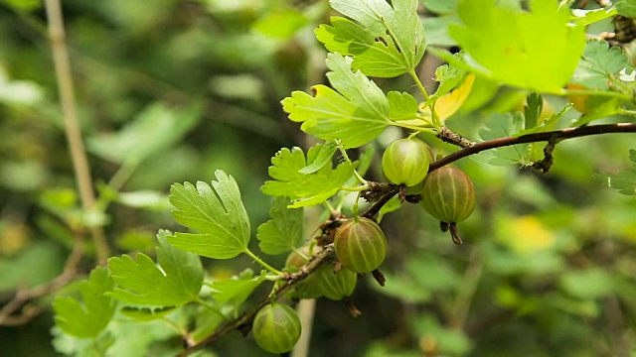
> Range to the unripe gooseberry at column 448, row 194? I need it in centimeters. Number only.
27.6
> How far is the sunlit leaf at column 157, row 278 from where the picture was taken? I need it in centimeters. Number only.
30.0
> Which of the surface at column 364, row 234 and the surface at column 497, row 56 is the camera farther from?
surface at column 364, row 234
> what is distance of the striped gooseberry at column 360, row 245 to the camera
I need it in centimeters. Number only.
27.2
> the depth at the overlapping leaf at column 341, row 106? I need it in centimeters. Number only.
26.4
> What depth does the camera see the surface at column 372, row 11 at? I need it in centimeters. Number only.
27.7
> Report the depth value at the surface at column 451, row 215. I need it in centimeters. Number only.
28.1
